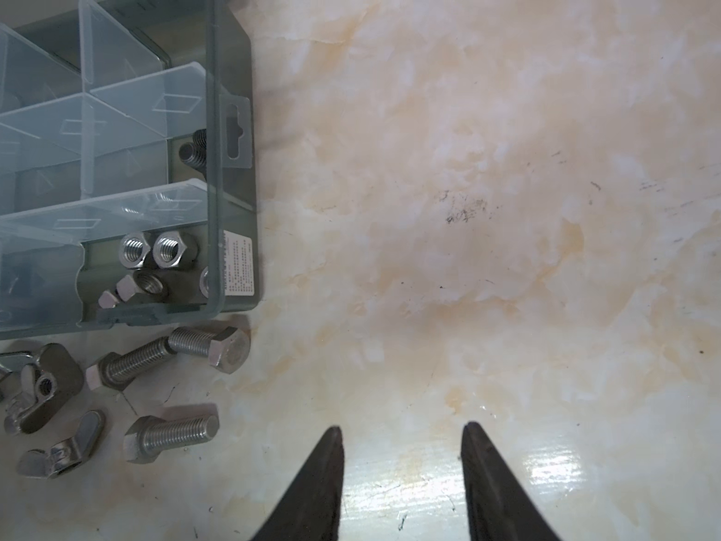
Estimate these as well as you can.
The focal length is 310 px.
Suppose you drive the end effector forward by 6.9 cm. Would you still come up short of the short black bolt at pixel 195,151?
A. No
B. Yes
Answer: B.
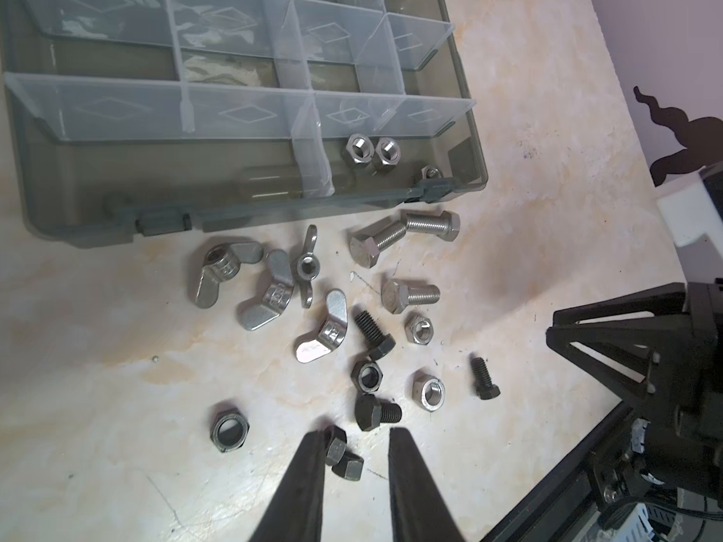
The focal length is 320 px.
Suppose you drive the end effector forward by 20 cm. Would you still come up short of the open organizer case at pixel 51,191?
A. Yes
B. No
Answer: B.
